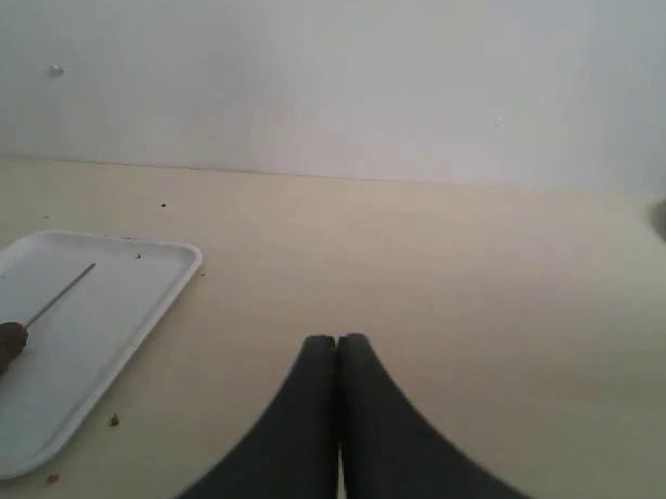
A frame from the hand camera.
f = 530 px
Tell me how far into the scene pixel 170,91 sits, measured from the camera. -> 26 in.
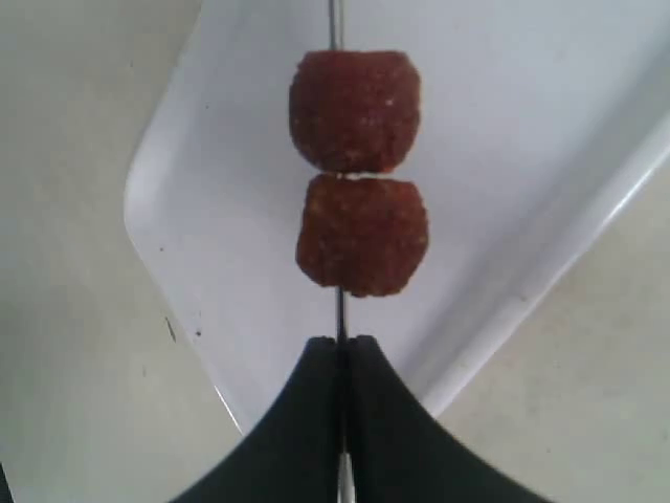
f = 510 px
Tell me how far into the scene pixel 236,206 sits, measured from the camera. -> 9 in.
